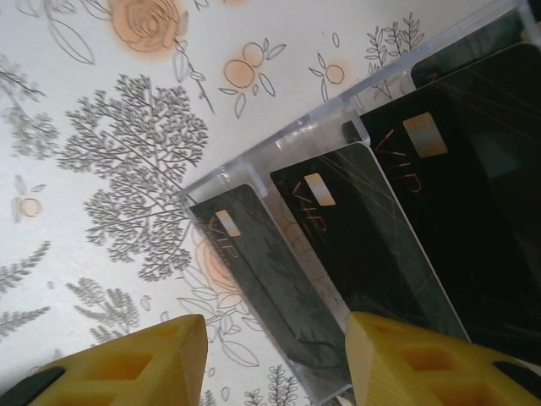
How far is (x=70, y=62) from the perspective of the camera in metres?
0.13

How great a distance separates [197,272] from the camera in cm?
14.7

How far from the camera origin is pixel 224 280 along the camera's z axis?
14.9 centimetres

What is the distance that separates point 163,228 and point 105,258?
1.09 inches

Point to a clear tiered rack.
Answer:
(254, 164)

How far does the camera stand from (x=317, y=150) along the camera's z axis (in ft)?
0.48

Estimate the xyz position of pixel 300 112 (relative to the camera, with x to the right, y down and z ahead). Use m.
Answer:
(0.012, -0.040, 0.146)

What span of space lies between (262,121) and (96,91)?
0.224 ft

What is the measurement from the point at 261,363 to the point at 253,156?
0.10 m

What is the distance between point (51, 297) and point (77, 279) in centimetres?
1.3

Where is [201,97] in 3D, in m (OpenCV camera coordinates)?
(-0.030, -0.044, 0.139)

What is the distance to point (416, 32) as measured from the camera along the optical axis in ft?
0.49

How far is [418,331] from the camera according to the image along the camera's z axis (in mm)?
76

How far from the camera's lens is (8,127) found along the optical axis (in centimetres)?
12.9

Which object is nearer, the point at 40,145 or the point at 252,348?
the point at 40,145

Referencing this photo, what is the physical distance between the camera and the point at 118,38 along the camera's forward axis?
13.1 cm
